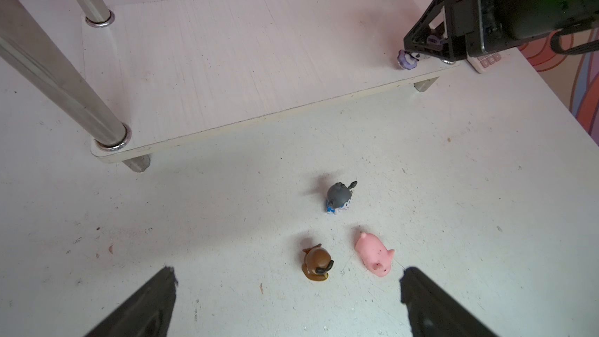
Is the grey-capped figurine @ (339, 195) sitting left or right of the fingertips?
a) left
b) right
b
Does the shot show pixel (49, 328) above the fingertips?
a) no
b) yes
a
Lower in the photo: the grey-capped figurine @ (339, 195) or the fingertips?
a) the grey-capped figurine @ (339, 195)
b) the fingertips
b
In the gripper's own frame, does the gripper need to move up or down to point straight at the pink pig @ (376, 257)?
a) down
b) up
a
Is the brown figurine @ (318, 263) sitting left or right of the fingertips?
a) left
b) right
b
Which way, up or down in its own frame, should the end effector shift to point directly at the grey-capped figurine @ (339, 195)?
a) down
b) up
a
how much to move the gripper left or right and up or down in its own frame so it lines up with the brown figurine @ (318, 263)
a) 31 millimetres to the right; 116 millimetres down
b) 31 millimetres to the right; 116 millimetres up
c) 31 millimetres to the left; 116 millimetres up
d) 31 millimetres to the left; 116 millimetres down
a
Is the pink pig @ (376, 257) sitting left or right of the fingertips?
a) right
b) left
a
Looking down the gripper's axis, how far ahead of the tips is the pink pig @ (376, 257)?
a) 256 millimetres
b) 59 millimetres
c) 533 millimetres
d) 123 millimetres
d
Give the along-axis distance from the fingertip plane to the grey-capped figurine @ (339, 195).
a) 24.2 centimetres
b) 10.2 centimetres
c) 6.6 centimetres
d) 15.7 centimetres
d
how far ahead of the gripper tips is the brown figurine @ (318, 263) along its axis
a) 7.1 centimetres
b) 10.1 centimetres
b
